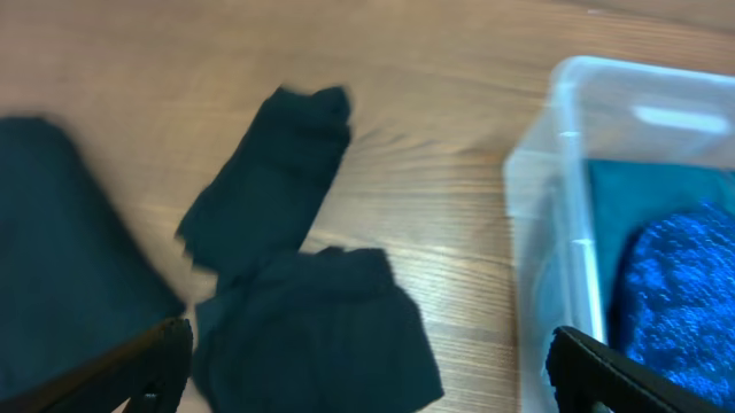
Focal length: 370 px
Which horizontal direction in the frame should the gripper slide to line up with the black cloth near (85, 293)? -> left
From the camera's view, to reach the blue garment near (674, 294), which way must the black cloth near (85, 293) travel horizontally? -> right
